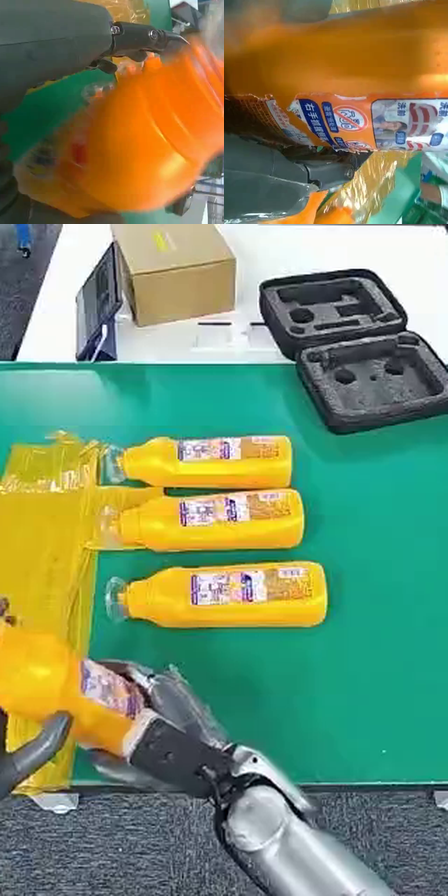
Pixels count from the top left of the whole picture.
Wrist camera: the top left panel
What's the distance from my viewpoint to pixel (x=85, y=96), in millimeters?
387 mm
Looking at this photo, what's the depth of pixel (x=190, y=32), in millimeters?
778 mm
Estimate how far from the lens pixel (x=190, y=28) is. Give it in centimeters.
76.8 cm
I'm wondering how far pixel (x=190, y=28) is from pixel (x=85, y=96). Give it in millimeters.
611 mm
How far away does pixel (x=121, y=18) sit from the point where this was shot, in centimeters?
47.1 cm
